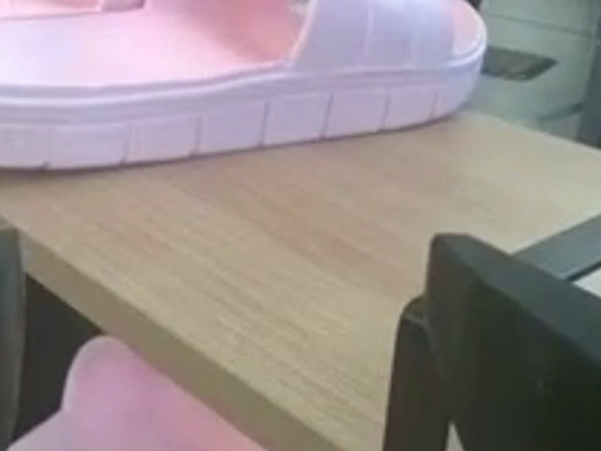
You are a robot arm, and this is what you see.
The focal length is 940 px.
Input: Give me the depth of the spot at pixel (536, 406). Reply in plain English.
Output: The scene depth at the spot at pixel (536, 406) is 9.0 cm.
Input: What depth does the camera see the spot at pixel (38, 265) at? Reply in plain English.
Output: The spot at pixel (38, 265) is at a depth of 23.1 cm.
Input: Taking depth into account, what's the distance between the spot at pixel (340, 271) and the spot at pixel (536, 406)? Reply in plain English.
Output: From the spot at pixel (340, 271) to the spot at pixel (536, 406) it is 14.3 cm.
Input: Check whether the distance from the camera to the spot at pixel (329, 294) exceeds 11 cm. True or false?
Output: true
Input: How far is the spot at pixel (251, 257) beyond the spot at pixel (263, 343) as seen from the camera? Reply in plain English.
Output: The spot at pixel (251, 257) is more remote from the camera than the spot at pixel (263, 343) by 3.3 cm.
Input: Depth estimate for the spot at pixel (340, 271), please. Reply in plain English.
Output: By my estimate, the spot at pixel (340, 271) is 23.2 cm from the camera.
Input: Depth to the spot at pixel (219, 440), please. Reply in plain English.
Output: From where the picture was taken, the spot at pixel (219, 440) is about 36.0 cm away.
